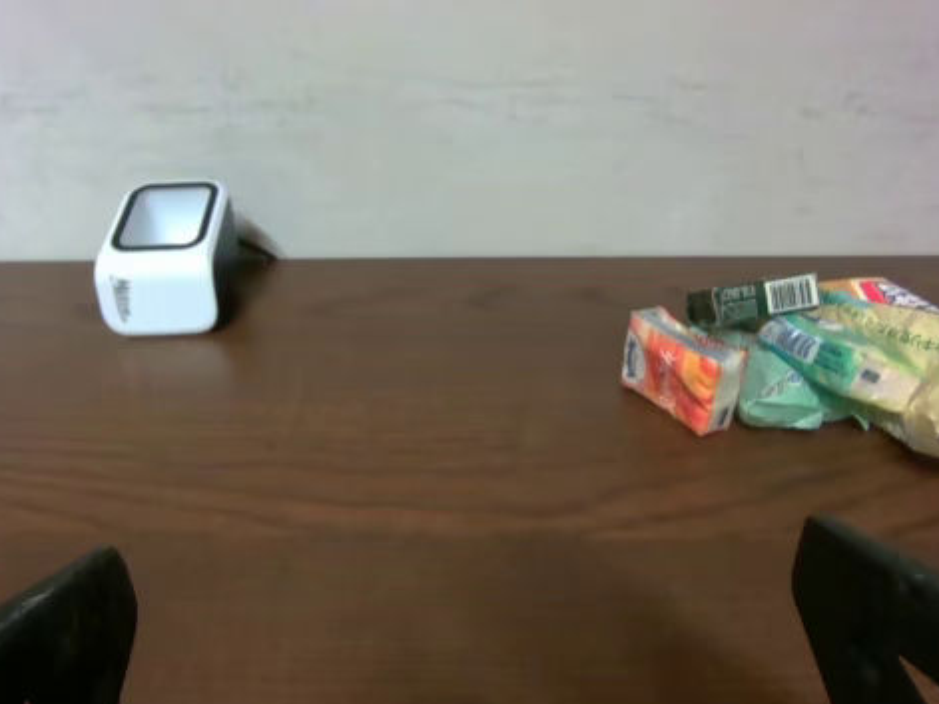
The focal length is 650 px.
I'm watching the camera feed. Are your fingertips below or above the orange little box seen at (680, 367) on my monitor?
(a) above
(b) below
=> b
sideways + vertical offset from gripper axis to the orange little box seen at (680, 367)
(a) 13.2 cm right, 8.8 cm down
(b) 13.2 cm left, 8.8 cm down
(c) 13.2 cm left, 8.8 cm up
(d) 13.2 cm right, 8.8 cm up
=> a
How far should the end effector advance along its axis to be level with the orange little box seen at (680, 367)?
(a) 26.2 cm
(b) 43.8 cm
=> a
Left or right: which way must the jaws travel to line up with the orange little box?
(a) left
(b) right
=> b
